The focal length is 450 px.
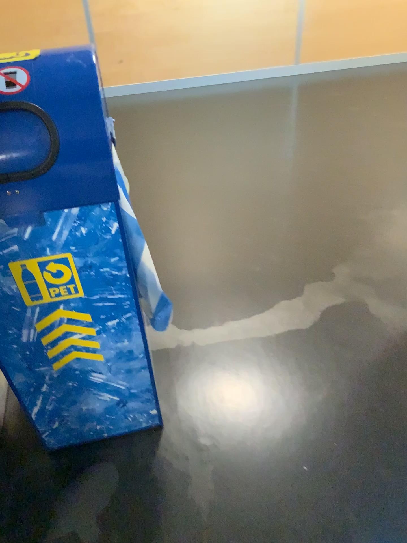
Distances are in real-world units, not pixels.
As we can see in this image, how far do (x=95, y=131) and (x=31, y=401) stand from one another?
798 mm

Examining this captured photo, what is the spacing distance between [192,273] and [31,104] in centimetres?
126

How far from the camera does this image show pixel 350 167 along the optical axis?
2.62 meters

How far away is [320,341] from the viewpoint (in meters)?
1.67

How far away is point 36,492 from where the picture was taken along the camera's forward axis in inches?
51.4

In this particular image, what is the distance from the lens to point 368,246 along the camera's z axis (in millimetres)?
2066

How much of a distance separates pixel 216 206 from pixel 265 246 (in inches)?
16.6

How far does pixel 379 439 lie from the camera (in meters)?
1.37

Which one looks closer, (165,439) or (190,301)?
(165,439)

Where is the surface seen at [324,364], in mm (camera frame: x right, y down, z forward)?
(429, 349, 1587)

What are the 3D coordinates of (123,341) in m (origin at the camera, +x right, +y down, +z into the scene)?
(-0.20, 0.19, 1.15)

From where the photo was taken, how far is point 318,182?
2512 millimetres

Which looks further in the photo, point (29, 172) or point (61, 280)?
point (61, 280)

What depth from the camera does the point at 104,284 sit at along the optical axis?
1015 millimetres

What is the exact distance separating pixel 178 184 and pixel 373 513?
6.10 ft

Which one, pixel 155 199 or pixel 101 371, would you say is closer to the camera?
pixel 101 371

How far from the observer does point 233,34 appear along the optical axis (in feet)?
11.5

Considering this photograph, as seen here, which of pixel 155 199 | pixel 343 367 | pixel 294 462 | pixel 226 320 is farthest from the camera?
pixel 155 199

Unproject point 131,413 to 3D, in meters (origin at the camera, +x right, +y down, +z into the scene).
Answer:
(-0.21, 0.44, 1.34)

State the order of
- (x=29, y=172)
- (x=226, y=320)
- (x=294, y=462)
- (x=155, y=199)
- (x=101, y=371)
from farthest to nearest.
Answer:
1. (x=155, y=199)
2. (x=226, y=320)
3. (x=294, y=462)
4. (x=101, y=371)
5. (x=29, y=172)

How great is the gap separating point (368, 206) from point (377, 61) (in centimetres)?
213

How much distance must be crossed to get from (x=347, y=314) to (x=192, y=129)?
1.89 metres

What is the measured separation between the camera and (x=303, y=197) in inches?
94.6
